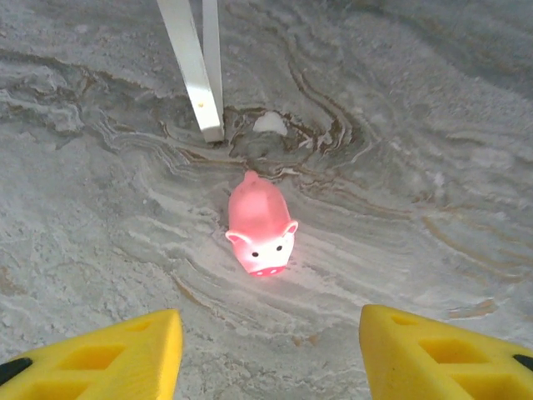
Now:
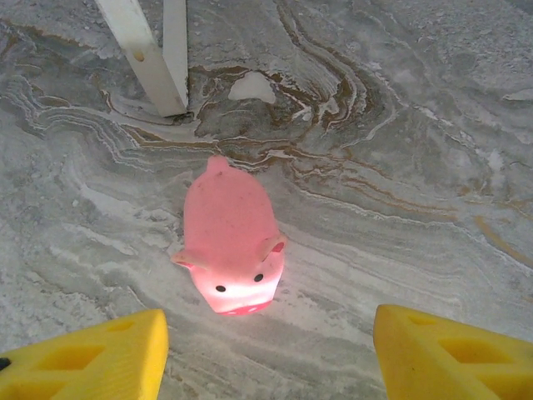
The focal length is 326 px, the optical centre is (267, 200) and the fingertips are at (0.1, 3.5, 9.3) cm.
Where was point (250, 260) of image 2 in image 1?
[275, 236]
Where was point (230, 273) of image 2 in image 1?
[262, 244]
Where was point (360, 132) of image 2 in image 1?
[346, 157]
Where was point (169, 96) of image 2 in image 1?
[214, 127]
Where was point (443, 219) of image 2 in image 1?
[401, 218]
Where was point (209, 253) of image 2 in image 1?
[248, 231]
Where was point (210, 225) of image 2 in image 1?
[248, 214]
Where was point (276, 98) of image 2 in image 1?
[287, 131]
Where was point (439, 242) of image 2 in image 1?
[398, 233]
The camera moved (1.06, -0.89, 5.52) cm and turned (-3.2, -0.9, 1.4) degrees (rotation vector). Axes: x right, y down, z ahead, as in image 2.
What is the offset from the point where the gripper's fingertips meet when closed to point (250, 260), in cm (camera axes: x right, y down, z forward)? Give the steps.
In image 1: (275, 236)
Lens distortion: small
Corrected for the turn = (275, 236) rotated by (3.2, 0.9, -1.4) degrees = (281, 217)
Shift in y = 217 - 260 = -43 px
Pixels from centre = 217 - 200 = 17 px
Depth = (focal length * move down - pixels from centre * move ahead) / shift = (326 * (-0.89) - 17 * 5.52) / (-43) = (-290.14 - 93.84) / (-43) = -383.98 / (-43) = 8.9 cm
Right of the camera = (x - centre x) * depth / focal length = (250 - 267) * 8.9 / 326 = -0.5 cm
Down from the camera = (y - centre y) * depth / focal length = (260 - 200) * 8.9 / 326 = 1.6 cm
Offset = (right, down, depth) - fingertips = (-0.5, 1.6, 8.9) - (0.1, 3.5, 9.3) = (-0.6, -1.9, -0.4) cm
Between the fingers? no
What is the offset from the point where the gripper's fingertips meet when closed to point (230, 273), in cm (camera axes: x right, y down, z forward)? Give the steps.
In image 1: (262, 244)
Lens distortion: small
Corrected for the turn = (262, 244) rotated by (3.2, 0.9, -1.4) degrees = (268, 226)
Shift in y = 226 - 273 = -47 px
Pixels from centre = 226 - 200 = 26 px
Depth = (focal length * move down - pixels from centre * move ahead) / shift = (326 * (-0.89) - 26 * 5.52) / (-47) = (-290.14 - 143.52) / (-47) = -433.66 / (-47) = 9.2 cm
Right of the camera = (x - centre x) * depth / focal length = (230 - 267) * 9.2 / 326 = -1.0 cm
Down from the camera = (y - centre y) * depth / focal length = (273 - 200) * 9.2 / 326 = 2.1 cm
Offset = (right, down, depth) - fingertips = (-1.0, 2.1, 9.2) - (0.1, 3.5, 9.3) = (-1.1, -1.4, -0.1) cm
Between the fingers? maybe
